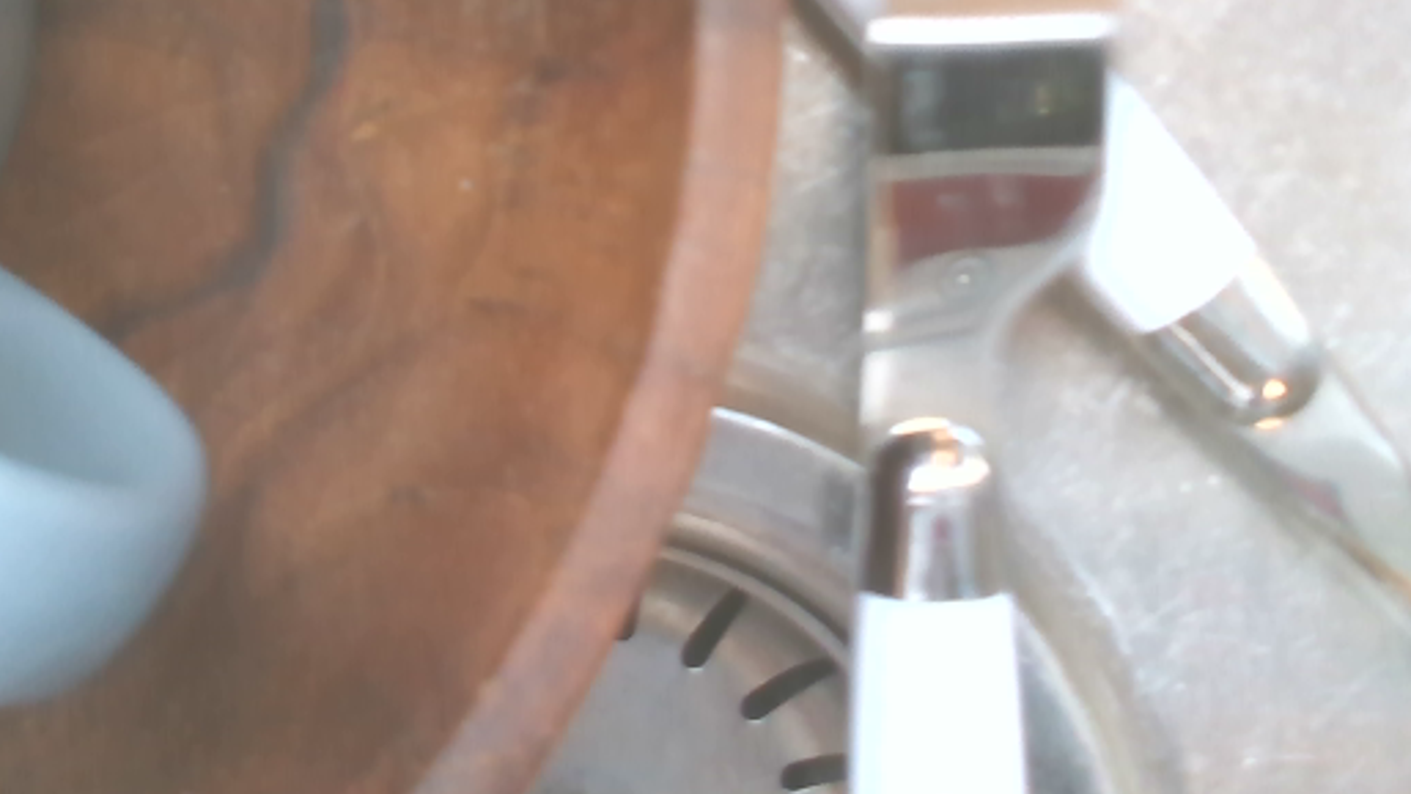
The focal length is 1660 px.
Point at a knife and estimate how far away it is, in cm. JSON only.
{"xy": [989, 28], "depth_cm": 15.0}
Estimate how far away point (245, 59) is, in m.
0.162
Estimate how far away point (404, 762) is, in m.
0.119
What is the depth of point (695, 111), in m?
0.115
